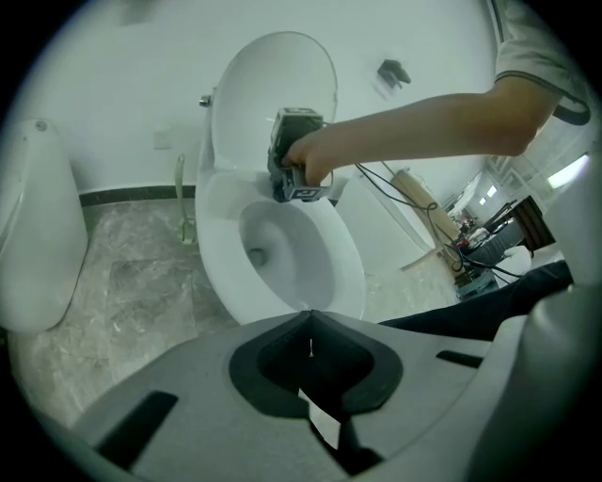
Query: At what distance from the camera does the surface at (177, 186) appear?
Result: 13.1 inches
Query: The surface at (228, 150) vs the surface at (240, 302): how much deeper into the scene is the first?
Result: 5.2 inches
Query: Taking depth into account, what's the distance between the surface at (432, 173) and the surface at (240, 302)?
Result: 90.2 inches
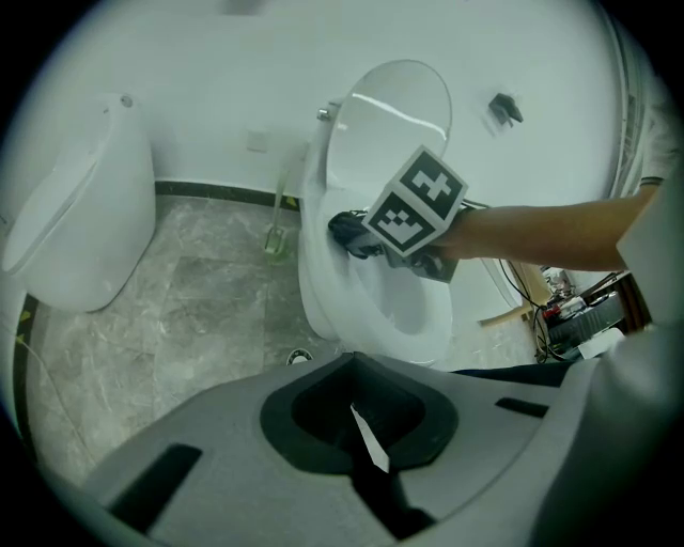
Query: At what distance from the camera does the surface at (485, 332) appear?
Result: 44.1 inches
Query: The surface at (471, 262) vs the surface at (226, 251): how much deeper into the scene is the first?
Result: 4.0 inches
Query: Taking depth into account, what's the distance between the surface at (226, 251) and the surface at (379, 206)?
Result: 28.5 inches
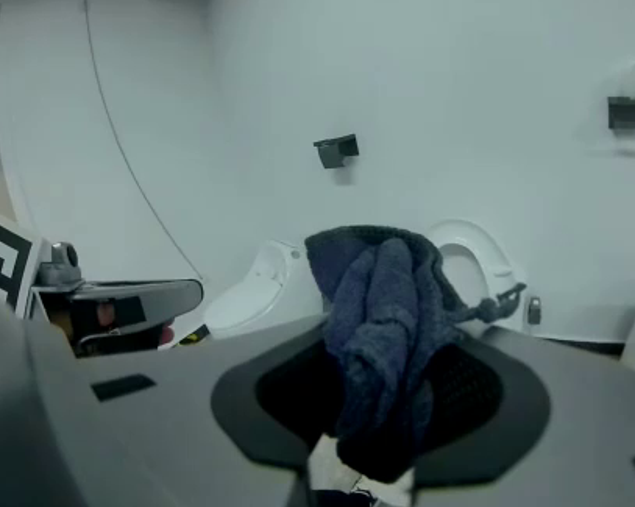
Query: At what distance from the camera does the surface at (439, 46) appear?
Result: 20.2 inches
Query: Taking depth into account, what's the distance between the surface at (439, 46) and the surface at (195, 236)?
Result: 72.6 inches
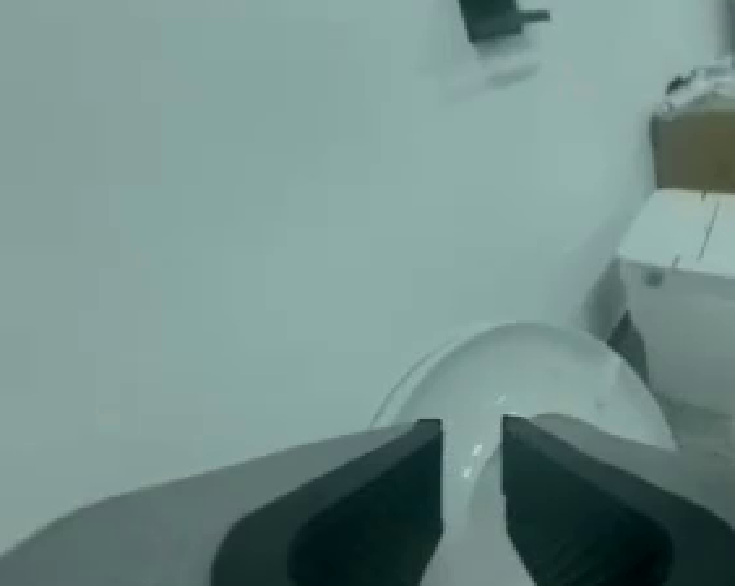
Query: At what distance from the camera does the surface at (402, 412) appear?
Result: 8.6 inches
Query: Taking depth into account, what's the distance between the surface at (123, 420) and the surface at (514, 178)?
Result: 27.5 inches
